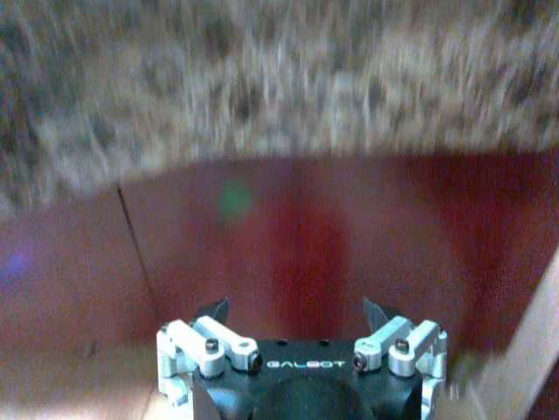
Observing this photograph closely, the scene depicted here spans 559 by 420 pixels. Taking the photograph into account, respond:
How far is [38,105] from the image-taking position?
0.980 ft

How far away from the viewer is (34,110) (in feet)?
0.98

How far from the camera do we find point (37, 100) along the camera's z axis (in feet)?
0.97

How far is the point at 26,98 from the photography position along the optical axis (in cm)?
29.0

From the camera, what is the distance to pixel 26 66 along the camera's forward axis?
0.28 meters

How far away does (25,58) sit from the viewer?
10.77 inches

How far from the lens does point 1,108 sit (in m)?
0.29

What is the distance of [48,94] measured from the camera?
29.7 cm
